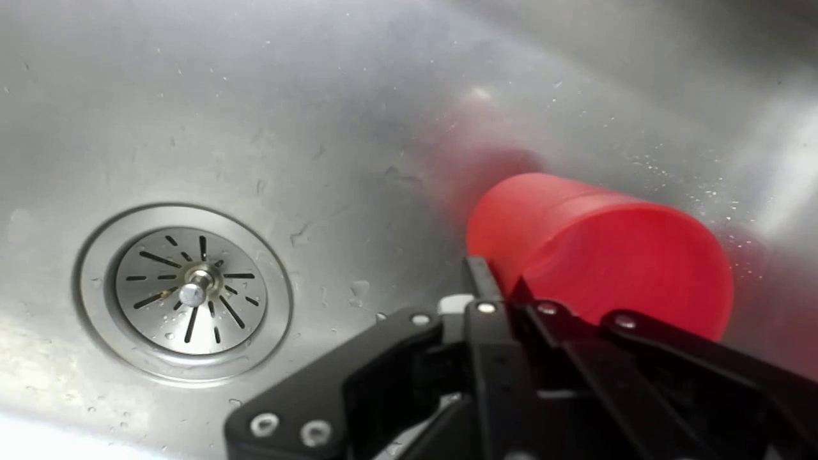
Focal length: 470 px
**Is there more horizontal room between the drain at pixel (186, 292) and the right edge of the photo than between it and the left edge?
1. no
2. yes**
2

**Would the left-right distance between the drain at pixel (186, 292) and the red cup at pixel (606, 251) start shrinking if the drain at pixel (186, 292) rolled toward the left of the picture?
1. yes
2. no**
2

